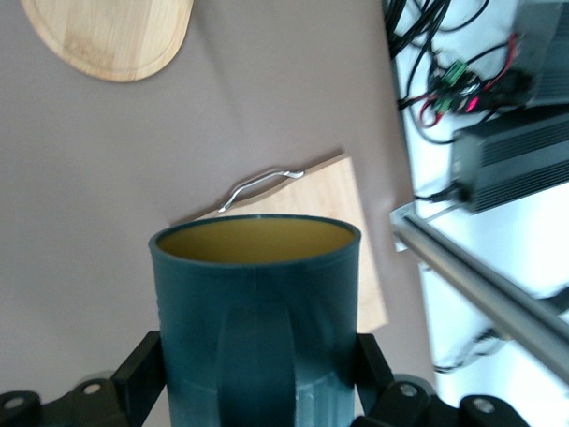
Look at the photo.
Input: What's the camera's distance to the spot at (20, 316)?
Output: roughly 16.9 in
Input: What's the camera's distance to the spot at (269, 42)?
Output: roughly 15.4 in
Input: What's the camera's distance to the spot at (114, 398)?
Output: roughly 4.0 in
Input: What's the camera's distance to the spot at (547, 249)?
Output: roughly 29.0 in
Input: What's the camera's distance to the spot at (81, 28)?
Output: roughly 12.8 in
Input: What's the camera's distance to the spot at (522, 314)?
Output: roughly 13.4 in
